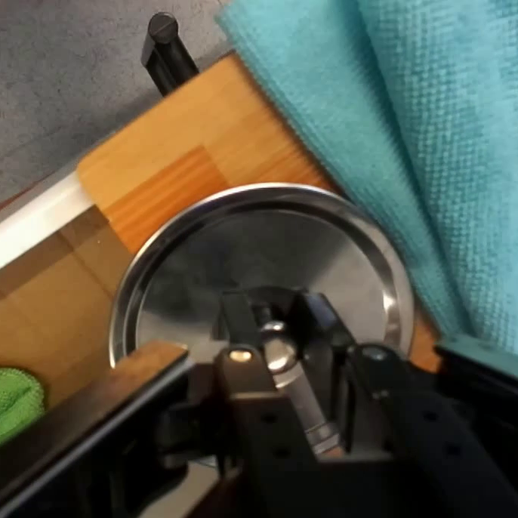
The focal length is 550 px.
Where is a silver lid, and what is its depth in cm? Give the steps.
Location: (269, 235)
Edge pixels: (123, 277), (402, 265)
Span in pixels = √((402 - 123)² + (277 - 265)²) = 279 px
Physical span ≈ 8.5 cm
Depth = focal length · physical span / span in pixels = 550 · 8.5 / 279 = 16.8 cm
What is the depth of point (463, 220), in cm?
15.4
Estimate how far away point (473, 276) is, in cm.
16.1
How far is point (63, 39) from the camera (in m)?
0.675
